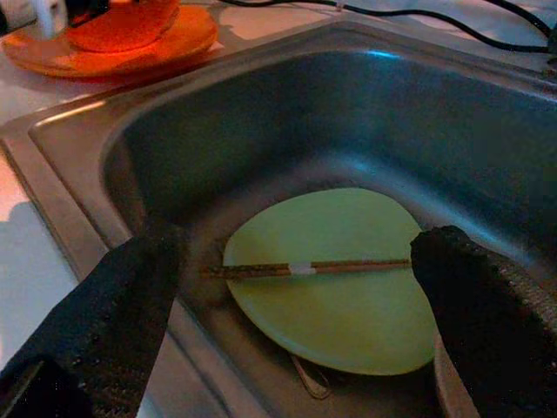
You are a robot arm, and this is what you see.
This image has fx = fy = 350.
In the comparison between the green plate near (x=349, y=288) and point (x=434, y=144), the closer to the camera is the green plate near (x=349, y=288).
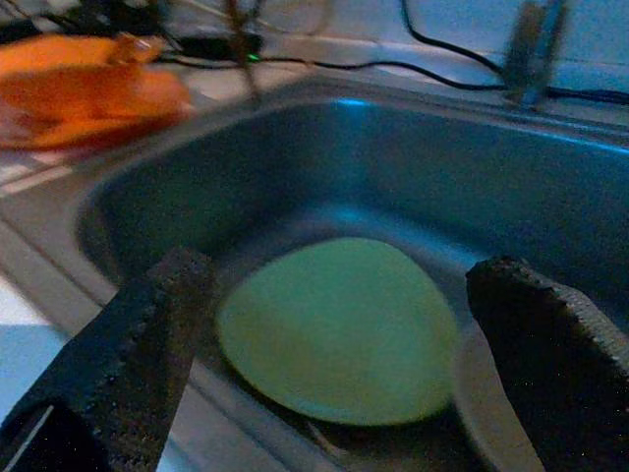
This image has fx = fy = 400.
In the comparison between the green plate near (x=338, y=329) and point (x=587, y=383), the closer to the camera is point (x=587, y=383).
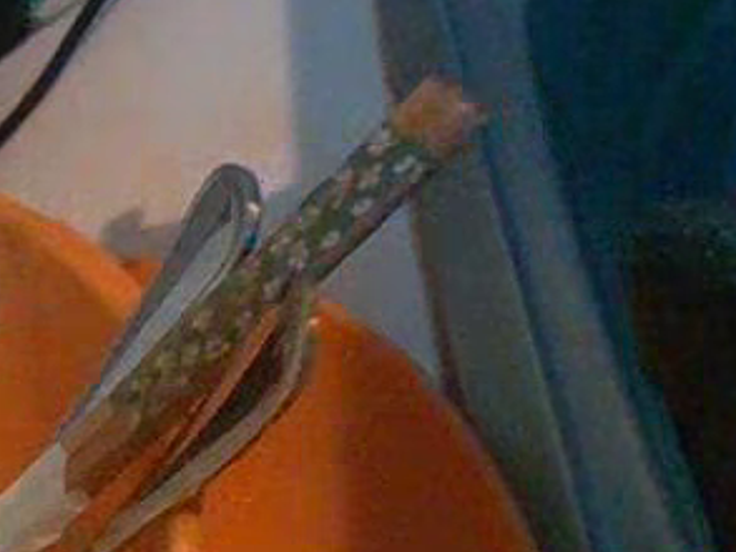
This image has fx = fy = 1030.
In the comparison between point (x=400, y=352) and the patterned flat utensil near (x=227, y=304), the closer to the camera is the patterned flat utensil near (x=227, y=304).
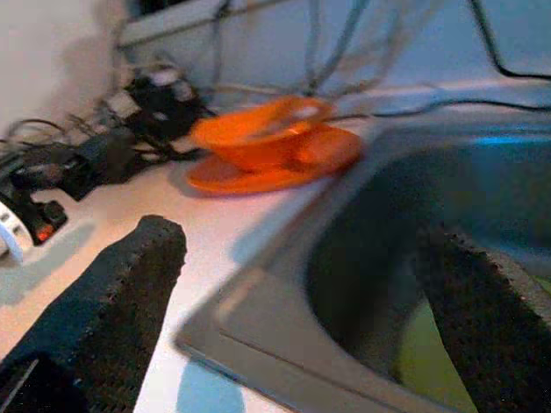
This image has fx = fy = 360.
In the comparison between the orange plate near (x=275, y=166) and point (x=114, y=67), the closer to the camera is the orange plate near (x=275, y=166).
